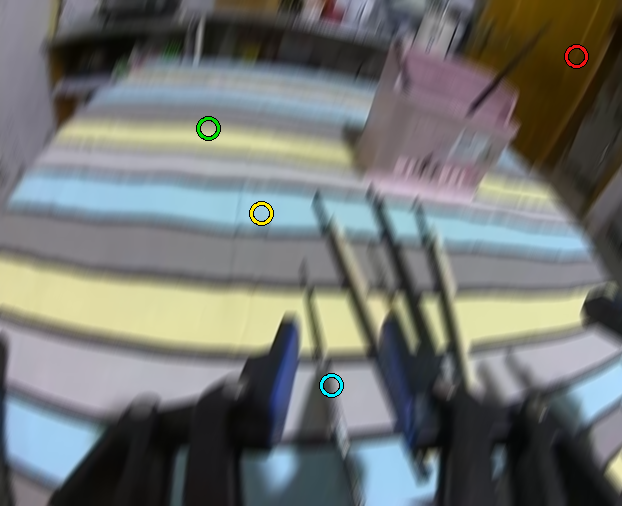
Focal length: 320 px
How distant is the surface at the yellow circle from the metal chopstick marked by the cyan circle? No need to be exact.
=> 14 cm
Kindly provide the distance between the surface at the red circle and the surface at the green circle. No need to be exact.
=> 188 cm
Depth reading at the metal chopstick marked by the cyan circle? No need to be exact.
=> 18 cm
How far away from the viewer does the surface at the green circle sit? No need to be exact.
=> 32 cm
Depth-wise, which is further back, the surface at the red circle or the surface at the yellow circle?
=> The surface at the red circle
